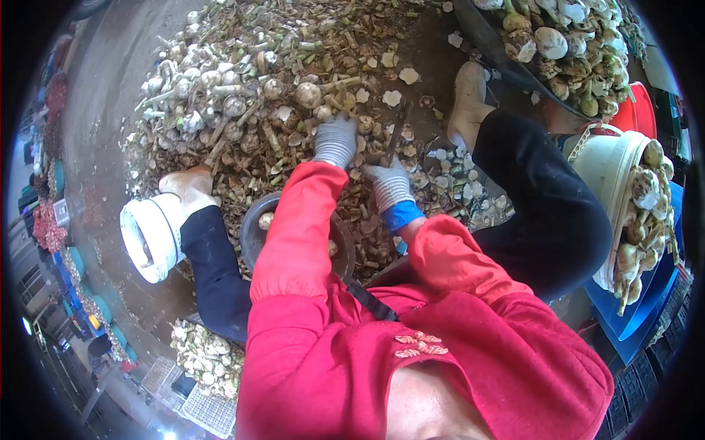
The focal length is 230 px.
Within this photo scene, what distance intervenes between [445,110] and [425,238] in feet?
1.234

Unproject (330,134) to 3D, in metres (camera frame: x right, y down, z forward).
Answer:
(-0.046, -0.163, 0.422)

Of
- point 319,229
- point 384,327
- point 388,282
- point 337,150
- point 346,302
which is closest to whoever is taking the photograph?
point 384,327

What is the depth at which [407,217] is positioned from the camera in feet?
1.176

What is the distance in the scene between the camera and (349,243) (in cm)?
55.8

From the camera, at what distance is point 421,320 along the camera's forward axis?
24.4cm

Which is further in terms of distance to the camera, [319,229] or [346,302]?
[346,302]

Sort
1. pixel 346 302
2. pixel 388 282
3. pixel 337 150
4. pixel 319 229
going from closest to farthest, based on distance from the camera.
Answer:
pixel 319 229 < pixel 346 302 < pixel 337 150 < pixel 388 282

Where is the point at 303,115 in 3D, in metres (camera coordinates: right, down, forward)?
(-0.131, -0.261, 0.526)

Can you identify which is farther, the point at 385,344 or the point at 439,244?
the point at 439,244

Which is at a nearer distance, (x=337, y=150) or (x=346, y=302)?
(x=346, y=302)

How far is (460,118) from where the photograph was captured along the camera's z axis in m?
0.434

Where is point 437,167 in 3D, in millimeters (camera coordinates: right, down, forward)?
(220, -133, 561)

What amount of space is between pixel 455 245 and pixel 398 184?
0.449 feet

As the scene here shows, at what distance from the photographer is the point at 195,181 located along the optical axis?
56.3cm

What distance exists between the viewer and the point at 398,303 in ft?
1.073

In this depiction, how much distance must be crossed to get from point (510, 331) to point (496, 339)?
0.014 meters

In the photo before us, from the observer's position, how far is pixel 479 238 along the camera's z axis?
345mm

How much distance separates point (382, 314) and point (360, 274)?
0.377 m

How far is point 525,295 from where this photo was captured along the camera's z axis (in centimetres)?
20.1

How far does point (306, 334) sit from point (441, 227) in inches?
9.66

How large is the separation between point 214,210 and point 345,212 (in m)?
0.378

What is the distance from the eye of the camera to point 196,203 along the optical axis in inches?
21.37
